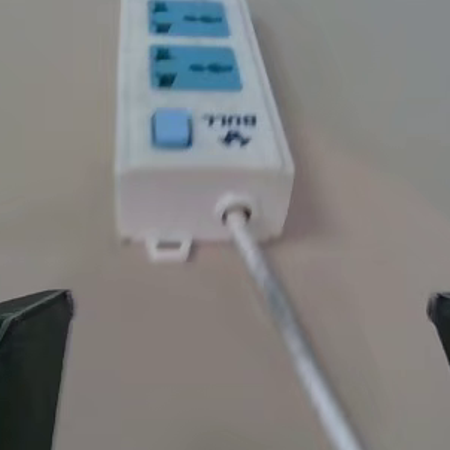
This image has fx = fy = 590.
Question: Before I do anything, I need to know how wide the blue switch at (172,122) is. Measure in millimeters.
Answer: Roughly 13 mm

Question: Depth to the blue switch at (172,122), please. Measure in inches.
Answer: Roughly 7.7 in

